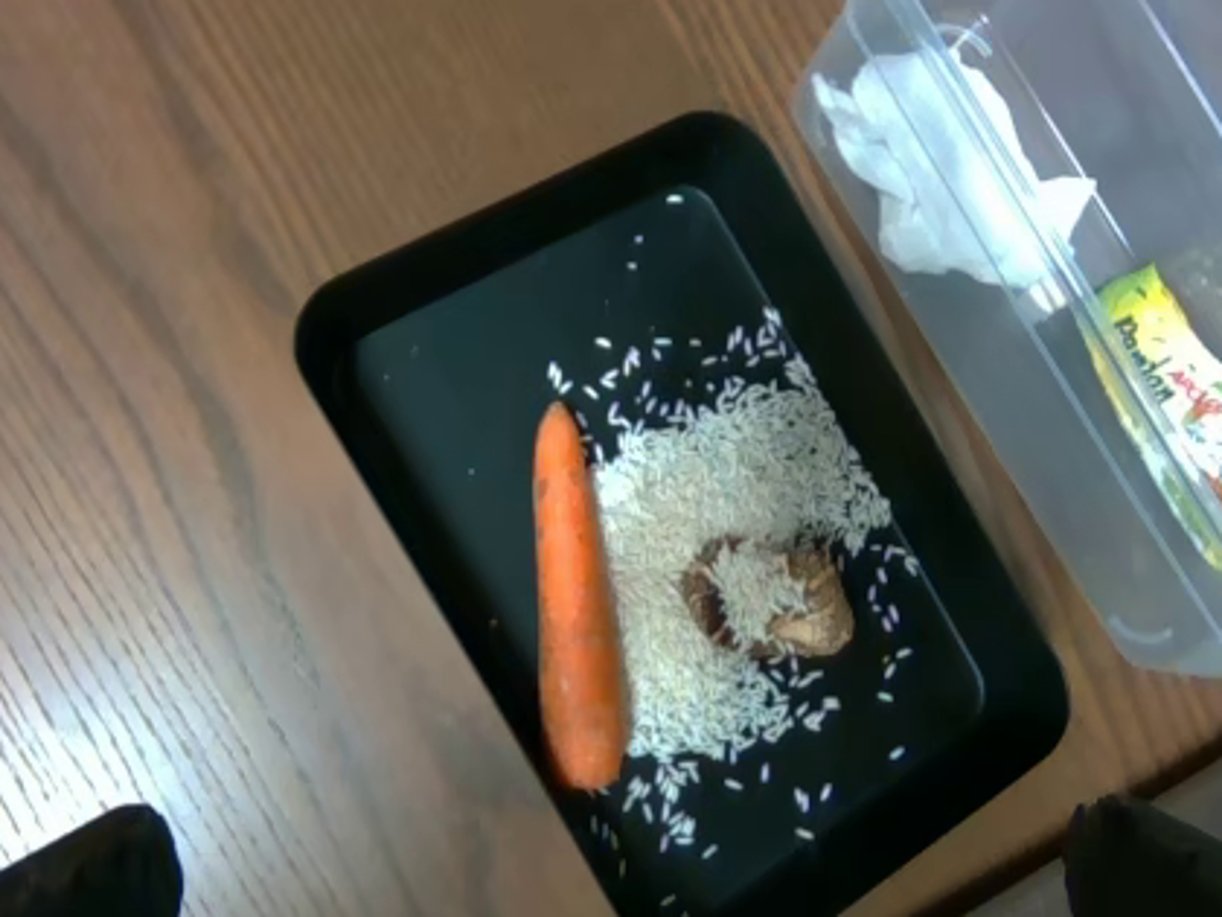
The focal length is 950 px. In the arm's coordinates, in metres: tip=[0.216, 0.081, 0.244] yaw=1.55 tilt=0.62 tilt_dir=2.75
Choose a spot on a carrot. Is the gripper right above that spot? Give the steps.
Carrot: at (577, 598)
Spot straight below the gripper: (448, 690)
Offset right in the image ≈ 0.042 m
Offset up in the image ≈ 0.033 m
Image right, in the arm's axes = (cos(yaw), sin(yaw)) = (cos(1.55), sin(1.55)) = (0.021, 1.000)
Image up, in the arm's axes = (-sin(yaw), cos(yaw)) = (-1.000, 0.021)
Move = offset right × image right + offset up × image up = 0.042 × (0.021, 1.000) + 0.033 × (-1.000, 0.021) = (-0.032, 0.043) m
Target = tip + move = (0.216, 0.081) + (-0.032, 0.043) = (0.184, 0.124) m
Distance to move = √((-0.032)² + 0.043²) = 0.054 m
Lined up (within 0.02 m)? 0.054 ≥ 0.02, so no
